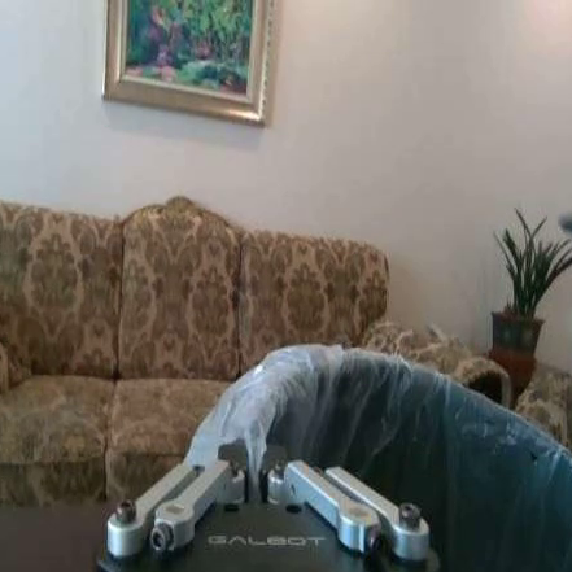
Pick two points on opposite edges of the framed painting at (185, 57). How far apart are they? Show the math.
Real size ≈ 79.9 cm
Edge pixels: (106, 54), (268, 62)
Apparent size = √((268 − 106)² + (62 − 54)²) = 162 px
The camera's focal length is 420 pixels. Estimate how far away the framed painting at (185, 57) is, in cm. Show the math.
Depth = focal length × real size / apparent size = 420 × 79.9 / 162 = 207.1 cm
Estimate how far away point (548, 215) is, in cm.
265.4
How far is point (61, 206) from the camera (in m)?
2.05
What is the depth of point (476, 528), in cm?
26.6
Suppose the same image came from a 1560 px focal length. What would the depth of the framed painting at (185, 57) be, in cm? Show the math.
Depth = focal length × real size / apparent size = 1560 × 79.9 / 162 = 769.4 cm
